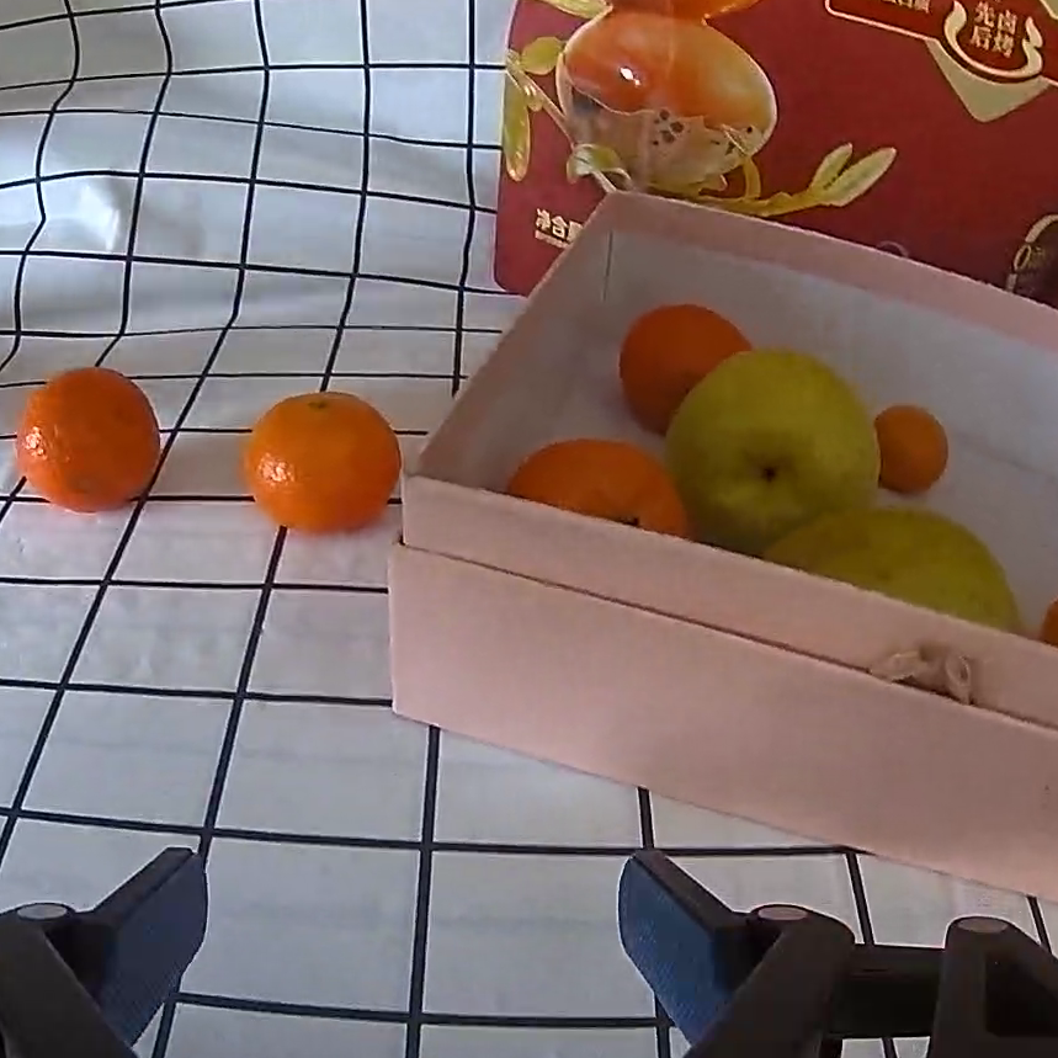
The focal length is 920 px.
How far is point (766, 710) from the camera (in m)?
0.169
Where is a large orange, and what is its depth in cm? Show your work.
Pixel: (320, 461)
Endpoints: (322, 392), (322, 531)
Span in the image = 531 − 392 = 139 px
Actual span ≈ 3.9 cm
Distance = focal length × actual span / span in the image = 920 × 3.9 / 139 = 25.8 cm
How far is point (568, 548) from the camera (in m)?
0.163
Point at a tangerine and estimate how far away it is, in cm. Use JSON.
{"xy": [88, 439], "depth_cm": 25.3}
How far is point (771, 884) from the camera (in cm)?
18.1
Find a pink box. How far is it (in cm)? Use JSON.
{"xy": [710, 678], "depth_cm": 16.9}
